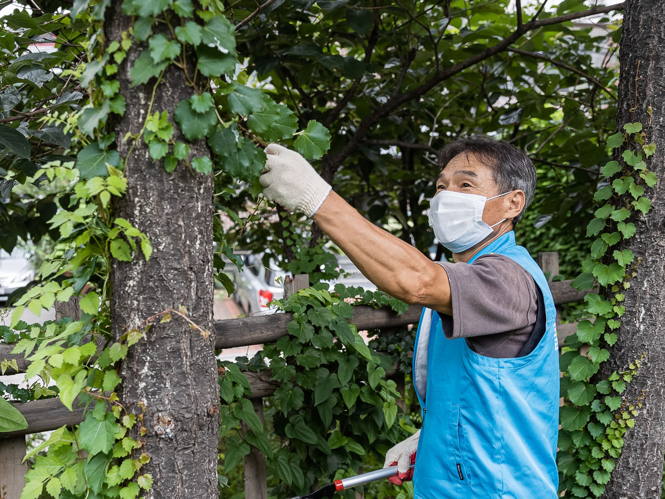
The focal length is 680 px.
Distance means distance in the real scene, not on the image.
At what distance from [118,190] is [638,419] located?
2316 millimetres

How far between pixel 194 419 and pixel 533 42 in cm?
337

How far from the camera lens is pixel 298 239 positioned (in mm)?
3129

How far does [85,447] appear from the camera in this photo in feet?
4.69

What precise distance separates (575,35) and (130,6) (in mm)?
3617

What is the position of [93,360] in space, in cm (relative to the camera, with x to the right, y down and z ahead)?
(-57, 26, 154)

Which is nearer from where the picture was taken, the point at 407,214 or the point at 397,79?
the point at 397,79

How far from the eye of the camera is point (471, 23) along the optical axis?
4107 mm

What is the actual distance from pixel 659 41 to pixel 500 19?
4.86ft

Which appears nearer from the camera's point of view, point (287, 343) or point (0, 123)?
point (0, 123)

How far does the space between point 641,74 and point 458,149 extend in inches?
34.6

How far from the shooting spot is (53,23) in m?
2.54

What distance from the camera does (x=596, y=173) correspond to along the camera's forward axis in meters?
4.06

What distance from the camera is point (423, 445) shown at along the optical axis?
7.37 feet

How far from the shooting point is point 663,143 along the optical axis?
2769 mm

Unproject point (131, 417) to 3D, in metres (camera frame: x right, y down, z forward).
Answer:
(-0.46, 0.38, 1.48)

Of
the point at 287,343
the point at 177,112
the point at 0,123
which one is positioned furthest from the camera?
the point at 287,343

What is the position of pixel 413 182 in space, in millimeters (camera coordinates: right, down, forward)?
(531, -452, 4742)

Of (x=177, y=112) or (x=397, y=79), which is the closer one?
(x=177, y=112)

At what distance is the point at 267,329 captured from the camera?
259 centimetres

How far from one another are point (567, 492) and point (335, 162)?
193 centimetres

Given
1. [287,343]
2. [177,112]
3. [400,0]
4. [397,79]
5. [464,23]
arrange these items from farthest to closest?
[464,23], [397,79], [400,0], [287,343], [177,112]

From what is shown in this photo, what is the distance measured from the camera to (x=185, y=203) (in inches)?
59.8
